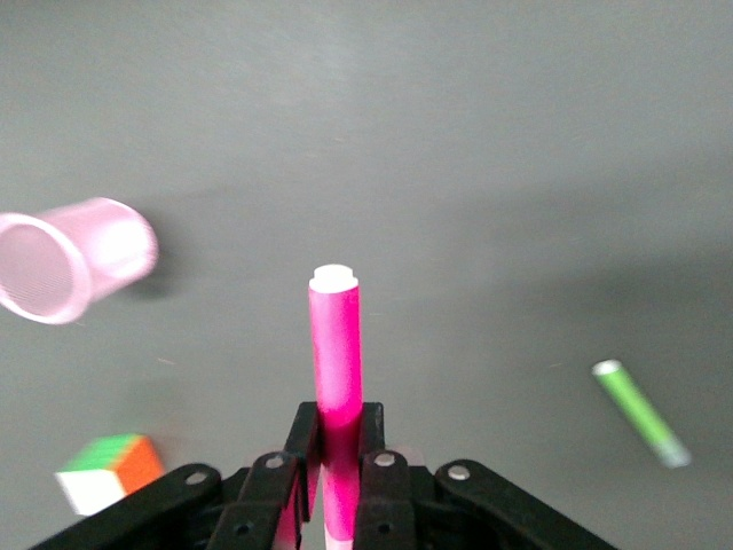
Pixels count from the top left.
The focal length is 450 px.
Between point <306, 28> and point <275, 374>, which is nearer the lens?
point <306, 28>
So how far away from us is point <255, 337> in this picture?
about 45.2 centimetres
What's the depth to point <589, 415>?
about 42.8 centimetres
